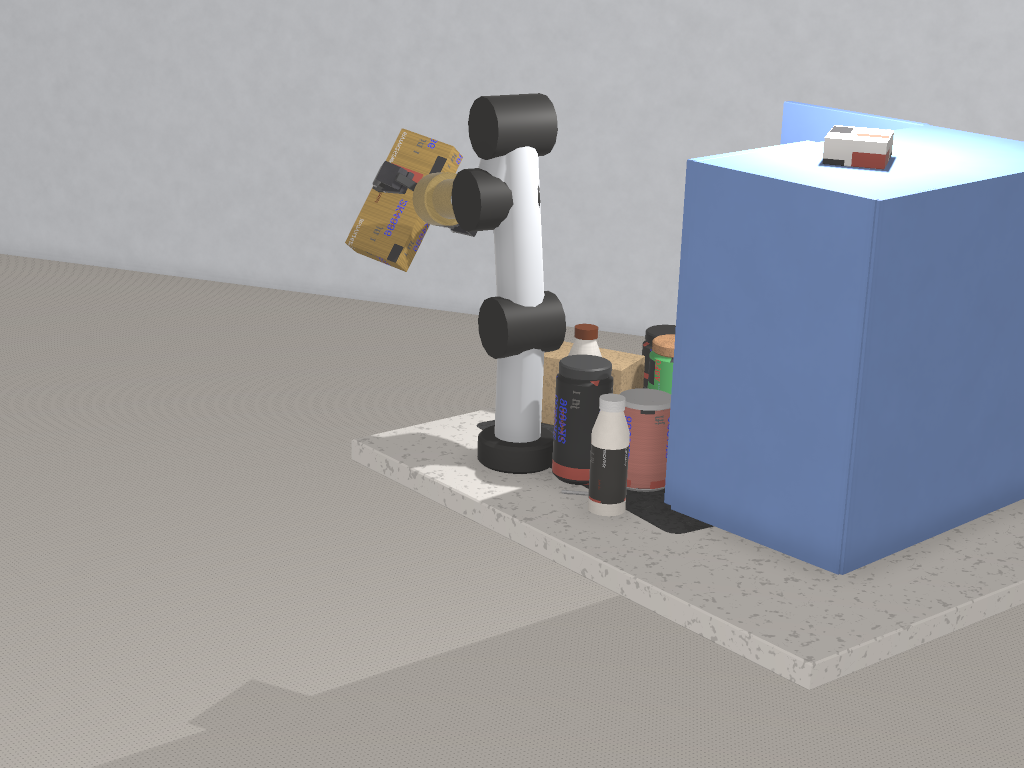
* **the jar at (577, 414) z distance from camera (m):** 2.2
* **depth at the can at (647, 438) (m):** 2.2
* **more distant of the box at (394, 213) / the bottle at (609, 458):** box
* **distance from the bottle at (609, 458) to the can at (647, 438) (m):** 0.1
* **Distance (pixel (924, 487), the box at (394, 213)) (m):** 0.8
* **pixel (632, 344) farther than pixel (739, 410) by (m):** 3.0
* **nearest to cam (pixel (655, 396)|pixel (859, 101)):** pixel (655, 396)
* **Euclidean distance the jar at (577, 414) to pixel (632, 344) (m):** 2.9
